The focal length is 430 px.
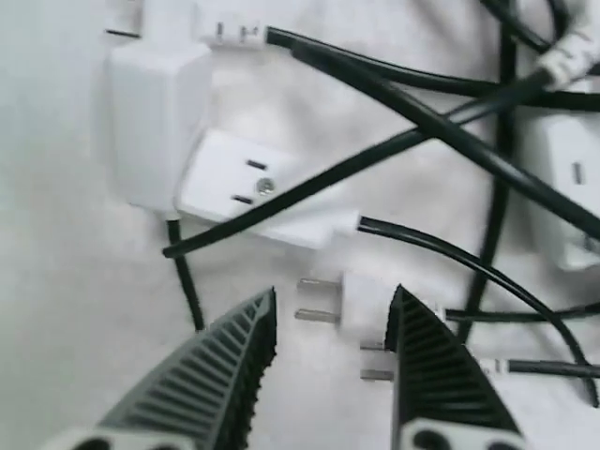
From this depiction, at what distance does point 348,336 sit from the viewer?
0.162 meters

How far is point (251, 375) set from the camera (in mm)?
103

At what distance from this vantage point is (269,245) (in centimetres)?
15.2

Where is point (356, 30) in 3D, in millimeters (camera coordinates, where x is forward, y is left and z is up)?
(126, -19, 56)

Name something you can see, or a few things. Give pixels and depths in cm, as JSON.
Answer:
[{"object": "plug", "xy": [361, 302], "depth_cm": 15.6}]

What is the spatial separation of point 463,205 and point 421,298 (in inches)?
1.46

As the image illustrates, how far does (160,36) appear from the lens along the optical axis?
128mm

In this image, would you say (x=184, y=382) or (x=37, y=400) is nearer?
(x=184, y=382)

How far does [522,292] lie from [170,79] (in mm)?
127

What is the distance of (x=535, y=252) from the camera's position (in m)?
0.146

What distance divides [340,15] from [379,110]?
3.0cm

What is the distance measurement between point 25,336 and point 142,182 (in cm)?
10.6

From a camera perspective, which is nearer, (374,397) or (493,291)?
(493,291)

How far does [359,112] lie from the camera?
5.24 inches

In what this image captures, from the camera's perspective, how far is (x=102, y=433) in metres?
0.076

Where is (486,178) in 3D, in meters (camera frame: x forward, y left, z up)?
(0.138, -0.062, 0.013)

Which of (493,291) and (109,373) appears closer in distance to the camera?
(493,291)

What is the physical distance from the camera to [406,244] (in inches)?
5.80
